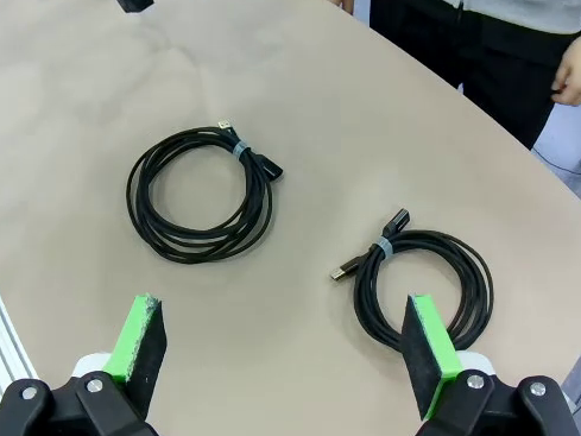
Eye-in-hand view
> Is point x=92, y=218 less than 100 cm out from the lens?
yes
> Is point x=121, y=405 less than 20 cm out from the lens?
yes
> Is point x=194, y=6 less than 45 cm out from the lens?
no
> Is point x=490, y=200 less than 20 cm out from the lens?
no
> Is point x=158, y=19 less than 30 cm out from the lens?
no
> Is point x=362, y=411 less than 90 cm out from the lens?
yes
